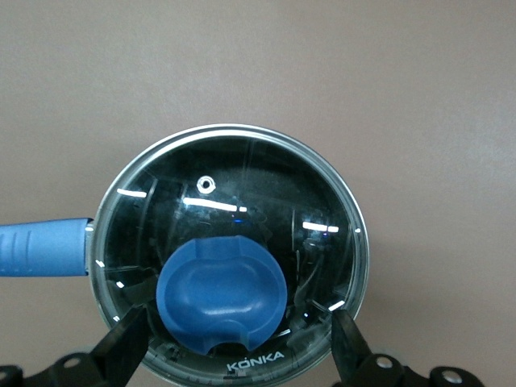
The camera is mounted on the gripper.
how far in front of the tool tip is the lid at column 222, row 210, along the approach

0.7 cm

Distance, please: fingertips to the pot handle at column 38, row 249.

11.9 cm

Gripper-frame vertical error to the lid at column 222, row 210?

up by 5.5 cm

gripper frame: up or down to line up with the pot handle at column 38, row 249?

up

